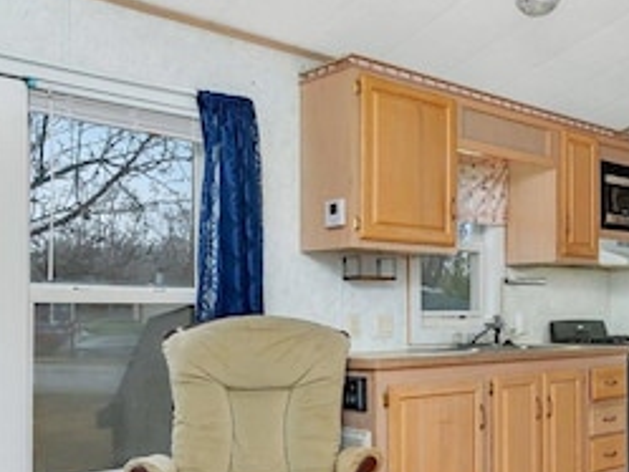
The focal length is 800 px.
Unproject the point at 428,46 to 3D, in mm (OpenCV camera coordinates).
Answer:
(566, -905, 3940)

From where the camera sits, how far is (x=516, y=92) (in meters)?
4.45

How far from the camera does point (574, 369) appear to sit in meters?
4.10

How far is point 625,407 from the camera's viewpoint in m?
4.36

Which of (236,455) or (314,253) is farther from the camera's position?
(314,253)

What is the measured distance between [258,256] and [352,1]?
1164 millimetres

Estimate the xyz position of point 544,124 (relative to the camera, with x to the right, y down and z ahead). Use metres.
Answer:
(1.33, -0.64, 4.54)

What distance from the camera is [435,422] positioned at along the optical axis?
11.4ft

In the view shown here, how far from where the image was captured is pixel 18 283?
3.23 m

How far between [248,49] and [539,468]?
245 centimetres

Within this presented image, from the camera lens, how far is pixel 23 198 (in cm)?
326

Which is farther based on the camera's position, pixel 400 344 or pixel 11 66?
pixel 400 344

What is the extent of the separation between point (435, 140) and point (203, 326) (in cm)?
148

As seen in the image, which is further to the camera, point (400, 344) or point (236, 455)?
point (400, 344)

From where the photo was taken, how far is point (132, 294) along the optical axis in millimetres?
3514

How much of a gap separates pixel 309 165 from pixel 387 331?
0.97 m

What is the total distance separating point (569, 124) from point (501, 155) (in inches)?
25.5

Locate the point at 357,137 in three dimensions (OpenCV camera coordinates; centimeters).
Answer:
(21, -43, 365)

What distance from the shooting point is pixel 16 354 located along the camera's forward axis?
319 cm

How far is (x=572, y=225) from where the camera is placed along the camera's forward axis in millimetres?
4585

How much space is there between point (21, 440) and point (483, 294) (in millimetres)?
2617
